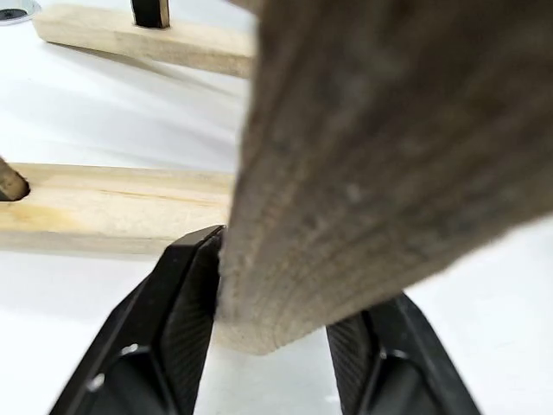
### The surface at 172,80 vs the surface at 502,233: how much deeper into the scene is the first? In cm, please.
19.5 centimetres

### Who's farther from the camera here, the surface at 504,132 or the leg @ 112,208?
the leg @ 112,208

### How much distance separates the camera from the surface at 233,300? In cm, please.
7.3 centimetres

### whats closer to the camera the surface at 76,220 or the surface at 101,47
the surface at 76,220

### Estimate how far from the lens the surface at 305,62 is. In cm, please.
3.0 centimetres

